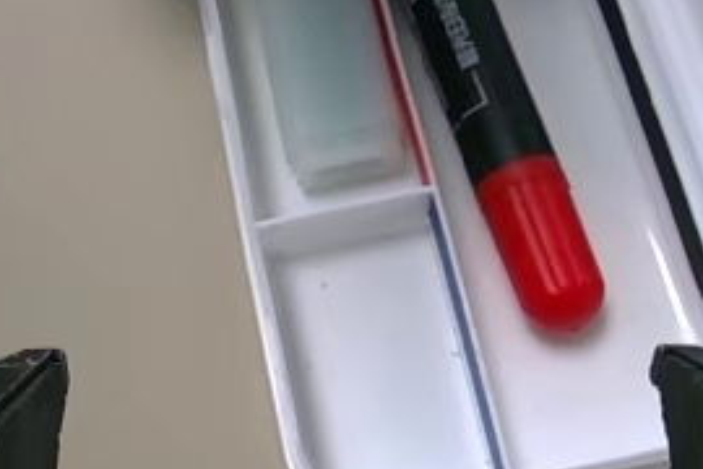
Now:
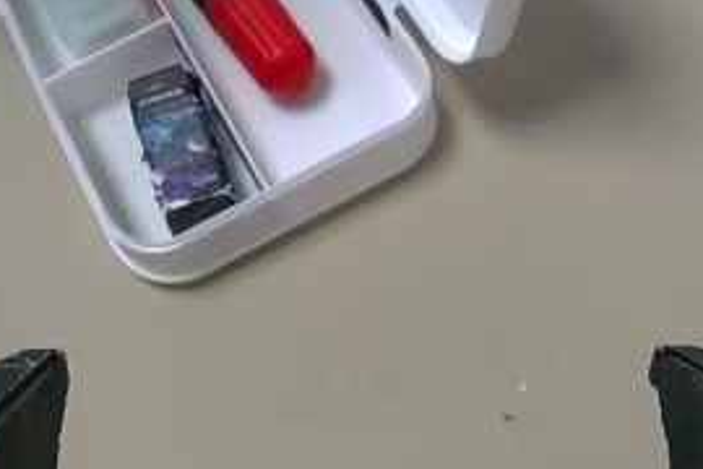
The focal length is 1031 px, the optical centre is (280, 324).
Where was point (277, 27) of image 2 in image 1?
[567, 243]
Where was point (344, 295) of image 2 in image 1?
out of view
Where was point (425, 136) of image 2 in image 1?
out of view
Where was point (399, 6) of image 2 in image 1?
out of view
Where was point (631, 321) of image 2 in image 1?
out of view
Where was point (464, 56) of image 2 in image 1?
out of view
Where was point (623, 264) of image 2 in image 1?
out of view
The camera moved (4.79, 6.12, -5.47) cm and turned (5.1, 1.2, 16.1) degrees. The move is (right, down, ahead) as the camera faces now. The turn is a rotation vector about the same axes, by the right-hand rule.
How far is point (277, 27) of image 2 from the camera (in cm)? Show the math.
In image 1: (567, 243)
Lens distortion: small
Without the rotation = (567, 243) rotated by (-5.1, -1.2, -16.1) degrees = (522, 261)
Shift in x = 522 - 277 = 245 px
Pixels from centre = 522 - 280 = 242 px
Depth = (focal length * move right - pixels from centre * move ahead) / shift = (1031 * 4.79 - 242 * (-5.47)) / 245 = (4938.49 - (-1323.74)) / 245 = 6262.23 / 245 = 25.6 cm
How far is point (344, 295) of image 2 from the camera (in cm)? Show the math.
In image 1: out of view, so can't triangulate
Estimated depth: about 23.5 cm
